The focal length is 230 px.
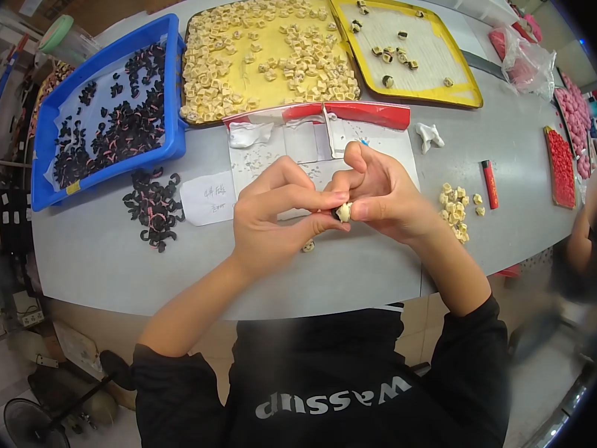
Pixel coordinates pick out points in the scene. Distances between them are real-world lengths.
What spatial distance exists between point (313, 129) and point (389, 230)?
0.148 metres

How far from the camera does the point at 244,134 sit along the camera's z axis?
0.260m

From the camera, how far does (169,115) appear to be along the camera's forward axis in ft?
0.664

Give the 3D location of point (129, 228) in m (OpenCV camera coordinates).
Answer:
(-0.237, 0.007, 0.260)

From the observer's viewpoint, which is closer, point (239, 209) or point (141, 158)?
point (239, 209)

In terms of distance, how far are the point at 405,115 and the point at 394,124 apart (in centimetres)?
2.1

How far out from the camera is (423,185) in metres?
0.278

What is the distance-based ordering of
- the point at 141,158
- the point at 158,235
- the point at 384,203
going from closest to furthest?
the point at 384,203 < the point at 141,158 < the point at 158,235

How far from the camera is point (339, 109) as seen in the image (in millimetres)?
244

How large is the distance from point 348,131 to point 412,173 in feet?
0.333

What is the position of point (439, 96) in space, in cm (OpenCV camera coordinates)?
(22.1, -19.2, 26.3)

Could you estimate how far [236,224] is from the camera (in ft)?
0.591

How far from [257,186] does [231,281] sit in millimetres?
96

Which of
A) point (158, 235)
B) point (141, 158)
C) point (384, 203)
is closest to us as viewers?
point (384, 203)

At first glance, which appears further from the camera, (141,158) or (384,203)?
(141,158)

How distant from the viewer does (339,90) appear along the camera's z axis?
256mm

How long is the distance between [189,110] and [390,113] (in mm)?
254

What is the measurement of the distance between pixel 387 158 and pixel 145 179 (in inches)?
11.75

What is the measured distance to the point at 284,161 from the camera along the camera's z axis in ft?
0.574

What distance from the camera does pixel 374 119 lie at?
25.5 centimetres

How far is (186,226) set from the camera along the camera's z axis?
274 millimetres

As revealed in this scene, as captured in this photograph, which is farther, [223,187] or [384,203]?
[223,187]

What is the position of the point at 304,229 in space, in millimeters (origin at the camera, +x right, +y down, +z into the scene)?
(5, 5, 186)
